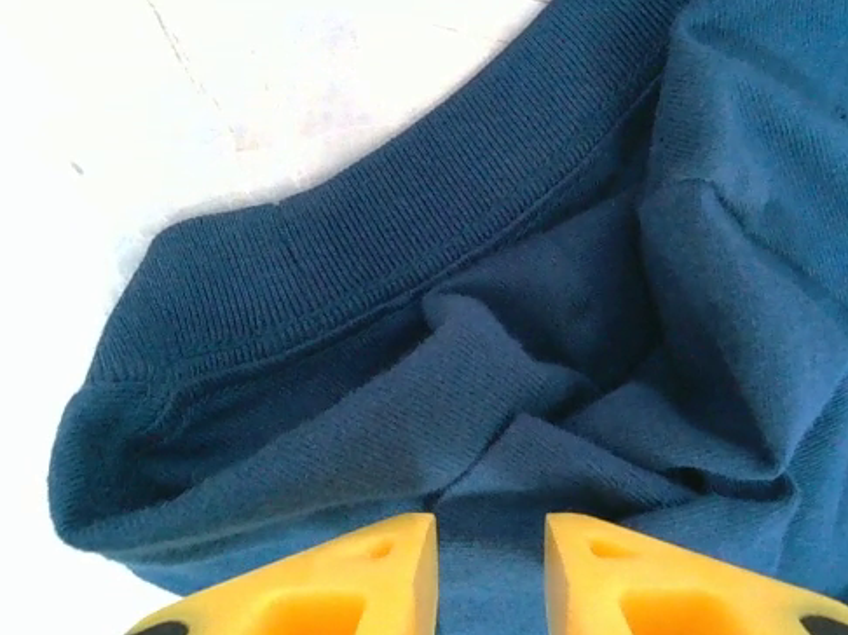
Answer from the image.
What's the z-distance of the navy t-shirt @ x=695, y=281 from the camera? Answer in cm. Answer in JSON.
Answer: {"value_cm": 10.7}
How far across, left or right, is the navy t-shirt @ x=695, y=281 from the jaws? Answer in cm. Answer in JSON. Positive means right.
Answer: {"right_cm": 3.2}
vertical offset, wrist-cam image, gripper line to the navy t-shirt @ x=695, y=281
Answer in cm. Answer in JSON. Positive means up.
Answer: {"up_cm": 2.7}
